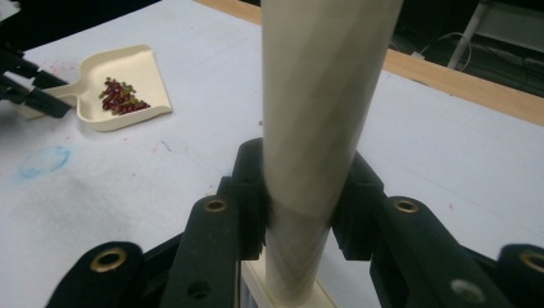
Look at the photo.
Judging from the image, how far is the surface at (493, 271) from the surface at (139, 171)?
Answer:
11.6 inches
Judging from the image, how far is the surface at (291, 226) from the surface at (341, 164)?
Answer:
1.0 inches
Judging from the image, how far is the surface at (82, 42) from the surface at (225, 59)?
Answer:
10.7 inches
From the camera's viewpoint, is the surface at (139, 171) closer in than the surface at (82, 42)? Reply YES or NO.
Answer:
YES
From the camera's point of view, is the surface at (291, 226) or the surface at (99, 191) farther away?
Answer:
The surface at (99, 191)
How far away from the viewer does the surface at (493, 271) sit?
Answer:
2.4 inches
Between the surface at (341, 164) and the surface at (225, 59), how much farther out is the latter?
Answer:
14.2 inches
